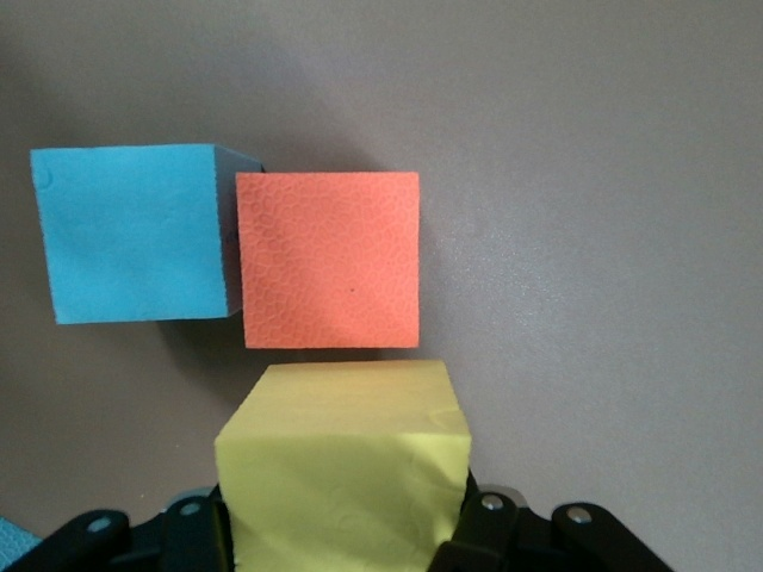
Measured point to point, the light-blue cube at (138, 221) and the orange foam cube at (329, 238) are 6.3 centimeters apart.
